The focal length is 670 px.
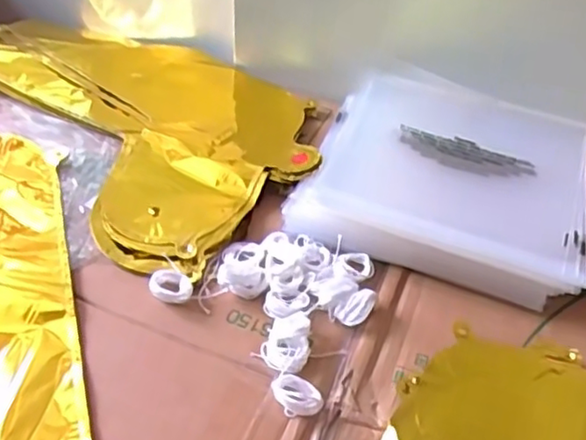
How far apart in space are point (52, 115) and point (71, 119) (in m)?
0.019

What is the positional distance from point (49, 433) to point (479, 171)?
1.282 ft

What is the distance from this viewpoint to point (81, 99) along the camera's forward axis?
2.174 feet

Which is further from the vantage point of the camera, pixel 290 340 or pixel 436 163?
pixel 436 163

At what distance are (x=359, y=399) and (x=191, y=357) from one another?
0.379 feet

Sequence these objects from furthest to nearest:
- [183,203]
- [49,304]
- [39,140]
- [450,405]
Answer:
[39,140] → [183,203] → [49,304] → [450,405]

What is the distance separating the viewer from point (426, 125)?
621 millimetres

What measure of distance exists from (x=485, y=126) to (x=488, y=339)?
236 mm

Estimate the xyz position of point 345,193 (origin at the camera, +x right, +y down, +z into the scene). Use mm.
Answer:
(41, -21, 529)

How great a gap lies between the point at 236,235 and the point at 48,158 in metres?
0.193

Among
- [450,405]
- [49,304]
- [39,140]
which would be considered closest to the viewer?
[450,405]

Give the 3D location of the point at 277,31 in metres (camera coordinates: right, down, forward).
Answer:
(-0.016, -0.191, 0.682)

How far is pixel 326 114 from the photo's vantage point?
2.191 ft

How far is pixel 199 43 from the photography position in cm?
80.1

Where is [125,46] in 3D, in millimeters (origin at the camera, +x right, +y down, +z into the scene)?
(-187, -192, 745)

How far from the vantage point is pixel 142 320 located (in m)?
0.474

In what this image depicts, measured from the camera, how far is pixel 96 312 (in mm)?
474

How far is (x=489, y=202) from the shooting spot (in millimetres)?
543

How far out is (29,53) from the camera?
71.4cm

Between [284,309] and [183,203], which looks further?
[183,203]

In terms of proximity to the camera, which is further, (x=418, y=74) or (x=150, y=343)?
(x=418, y=74)

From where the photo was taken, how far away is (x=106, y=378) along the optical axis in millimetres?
433

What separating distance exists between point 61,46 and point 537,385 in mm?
591
